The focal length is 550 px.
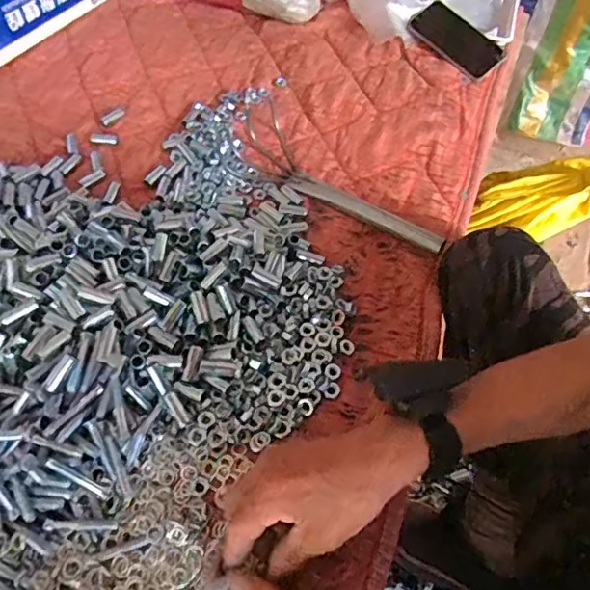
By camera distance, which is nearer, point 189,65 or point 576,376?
point 576,376

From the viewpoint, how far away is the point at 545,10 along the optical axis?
856 mm

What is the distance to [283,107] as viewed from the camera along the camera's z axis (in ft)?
2.448

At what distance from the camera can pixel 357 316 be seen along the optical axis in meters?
0.586

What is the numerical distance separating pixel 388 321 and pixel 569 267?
0.771m

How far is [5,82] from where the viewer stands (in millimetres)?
771

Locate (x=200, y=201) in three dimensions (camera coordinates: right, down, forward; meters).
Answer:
(-0.111, -0.113, 0.653)

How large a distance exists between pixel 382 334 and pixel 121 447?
0.879 feet

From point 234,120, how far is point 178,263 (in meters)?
0.265

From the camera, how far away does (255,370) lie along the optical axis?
0.540 m

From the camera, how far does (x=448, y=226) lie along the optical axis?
656 millimetres

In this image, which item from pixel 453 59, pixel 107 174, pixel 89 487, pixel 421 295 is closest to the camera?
pixel 89 487

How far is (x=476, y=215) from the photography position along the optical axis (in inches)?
39.45

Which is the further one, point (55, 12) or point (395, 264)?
point (55, 12)

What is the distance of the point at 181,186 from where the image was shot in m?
0.658

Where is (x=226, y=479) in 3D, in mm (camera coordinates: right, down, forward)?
(-58, 159, 503)

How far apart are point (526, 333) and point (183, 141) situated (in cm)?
46.5

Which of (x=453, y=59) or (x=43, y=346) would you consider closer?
(x=43, y=346)

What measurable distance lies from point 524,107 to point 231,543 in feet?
3.077

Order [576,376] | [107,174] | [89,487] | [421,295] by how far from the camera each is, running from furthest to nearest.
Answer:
[107,174], [421,295], [89,487], [576,376]

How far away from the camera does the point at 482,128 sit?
0.740 meters

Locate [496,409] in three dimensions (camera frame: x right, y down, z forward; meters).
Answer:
(0.155, 0.086, 0.415)

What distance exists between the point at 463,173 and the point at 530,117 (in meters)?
0.443
